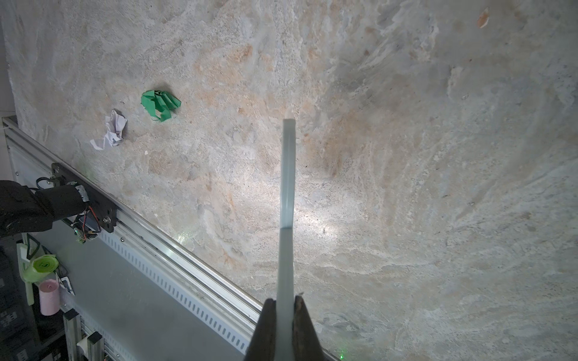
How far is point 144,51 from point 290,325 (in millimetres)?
387

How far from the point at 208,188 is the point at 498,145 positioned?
13.45 inches

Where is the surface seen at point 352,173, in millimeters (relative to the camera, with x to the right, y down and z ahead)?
(85, -23, 235)

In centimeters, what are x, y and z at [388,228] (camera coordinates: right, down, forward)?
(12.8, 3.6, 23.6)

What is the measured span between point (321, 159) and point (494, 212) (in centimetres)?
17.3

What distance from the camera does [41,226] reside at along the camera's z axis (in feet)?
1.28

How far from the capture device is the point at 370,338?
0.28 m

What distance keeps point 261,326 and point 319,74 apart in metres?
0.23

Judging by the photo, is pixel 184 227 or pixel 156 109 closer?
pixel 156 109

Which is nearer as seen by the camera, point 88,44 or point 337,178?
point 337,178

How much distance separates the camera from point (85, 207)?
1.444ft

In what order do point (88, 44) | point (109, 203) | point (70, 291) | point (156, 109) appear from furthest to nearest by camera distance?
point (70, 291) > point (109, 203) > point (88, 44) > point (156, 109)

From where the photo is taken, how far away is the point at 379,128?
0.700 ft

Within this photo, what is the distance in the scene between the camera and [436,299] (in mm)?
237

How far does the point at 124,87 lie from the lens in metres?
0.33

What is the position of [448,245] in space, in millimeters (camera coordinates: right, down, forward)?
(183, 51, 218)

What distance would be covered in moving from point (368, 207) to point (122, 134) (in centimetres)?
42.1

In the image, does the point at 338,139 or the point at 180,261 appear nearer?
the point at 338,139

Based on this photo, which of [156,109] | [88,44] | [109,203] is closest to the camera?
[156,109]

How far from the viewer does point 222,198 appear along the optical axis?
31.6cm

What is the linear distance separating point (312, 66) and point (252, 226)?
213 millimetres

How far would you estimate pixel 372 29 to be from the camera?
0.19 m

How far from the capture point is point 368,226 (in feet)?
0.80
